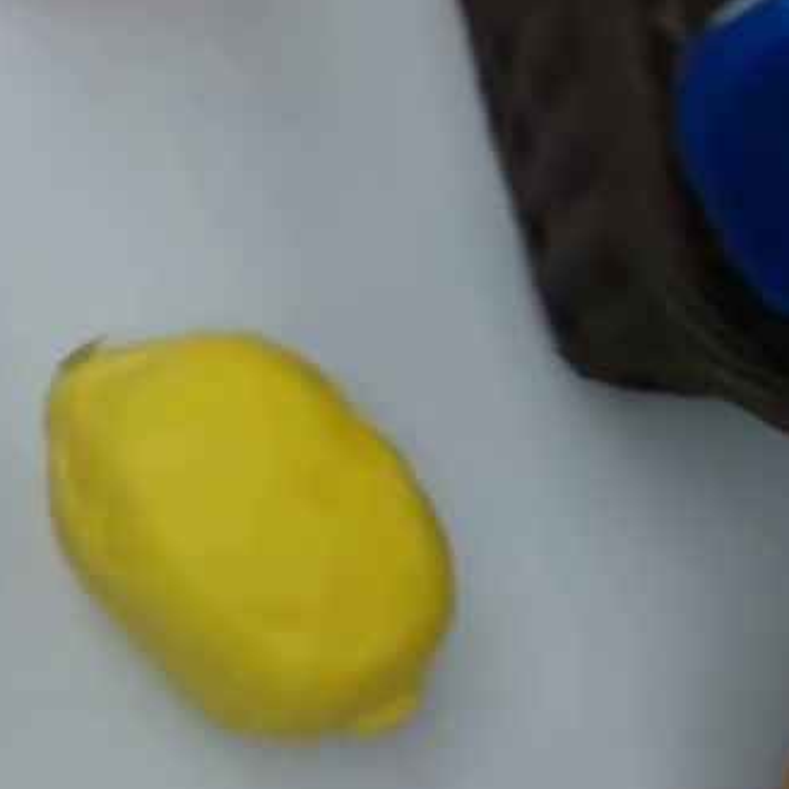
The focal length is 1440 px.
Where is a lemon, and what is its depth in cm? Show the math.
Pixel: (251, 530)
Endpoints: (75, 355), (417, 697)
Span in the image = sqrt((417 - 75)**2 + (697 - 355)**2) = 484 px
Physical span ~ 9.0 cm
Depth = focal length * physical span / span in the image = 1440 * 9.0 / 484 = 26.8 cm
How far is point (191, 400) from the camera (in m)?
0.253
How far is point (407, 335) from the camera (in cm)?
33.4
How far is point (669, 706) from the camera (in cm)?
35.3
